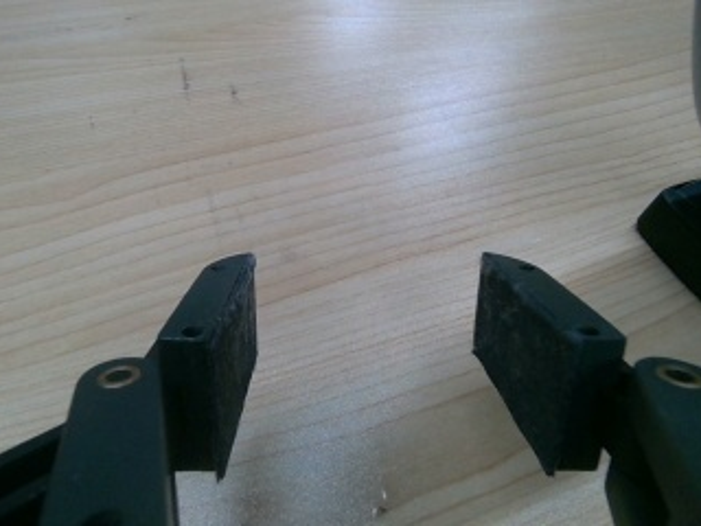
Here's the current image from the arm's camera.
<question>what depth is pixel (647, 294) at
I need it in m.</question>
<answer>0.157 m, roughly.</answer>
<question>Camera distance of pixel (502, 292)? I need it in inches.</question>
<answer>Roughly 3.7 in from the viewpoint.</answer>
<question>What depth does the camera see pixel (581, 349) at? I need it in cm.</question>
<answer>7.2 cm from the camera.</answer>
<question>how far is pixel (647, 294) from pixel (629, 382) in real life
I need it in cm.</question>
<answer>Best guess: 10.3 cm.</answer>
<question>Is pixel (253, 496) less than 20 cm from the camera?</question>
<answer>Yes</answer>
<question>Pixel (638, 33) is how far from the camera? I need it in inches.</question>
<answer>That's 10.6 in.</answer>
